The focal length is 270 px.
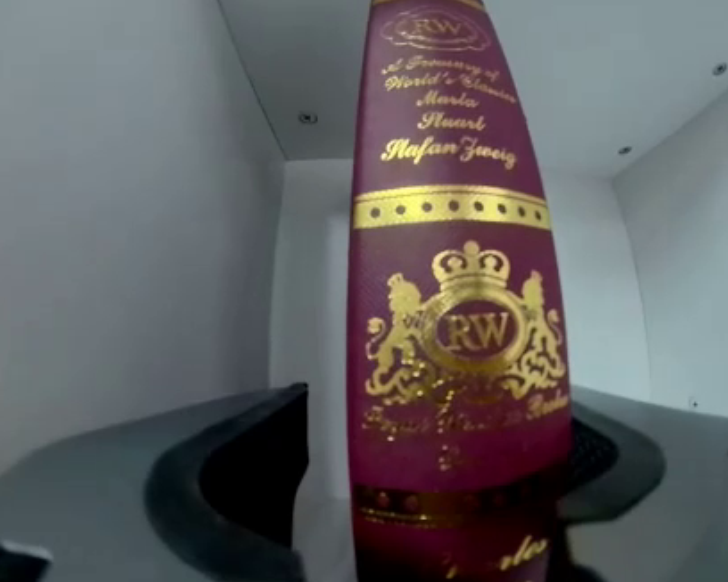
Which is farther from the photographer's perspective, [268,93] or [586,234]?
[586,234]

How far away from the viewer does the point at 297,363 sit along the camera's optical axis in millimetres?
218

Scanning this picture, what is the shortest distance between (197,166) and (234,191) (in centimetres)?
4.0

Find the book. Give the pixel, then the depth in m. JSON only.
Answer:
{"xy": [454, 238], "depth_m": 0.054}

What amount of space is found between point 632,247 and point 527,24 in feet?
0.880

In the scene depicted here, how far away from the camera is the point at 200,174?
0.402 ft

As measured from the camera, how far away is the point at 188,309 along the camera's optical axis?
12.3 cm

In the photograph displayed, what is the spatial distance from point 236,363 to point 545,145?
30.4 centimetres

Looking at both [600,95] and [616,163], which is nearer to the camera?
[600,95]

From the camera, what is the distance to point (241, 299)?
17.7 centimetres

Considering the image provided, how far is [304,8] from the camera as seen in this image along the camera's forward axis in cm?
9.4

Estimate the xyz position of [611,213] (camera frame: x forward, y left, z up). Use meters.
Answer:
(0.210, -0.267, 0.078)

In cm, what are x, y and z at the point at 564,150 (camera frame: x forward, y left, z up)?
(19.2, -19.1, 13.3)

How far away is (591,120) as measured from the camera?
0.147 m

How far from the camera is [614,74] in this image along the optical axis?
0.098 m

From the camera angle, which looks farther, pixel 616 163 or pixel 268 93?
pixel 616 163

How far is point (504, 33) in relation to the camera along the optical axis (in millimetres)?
96

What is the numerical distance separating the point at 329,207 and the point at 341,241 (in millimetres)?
33
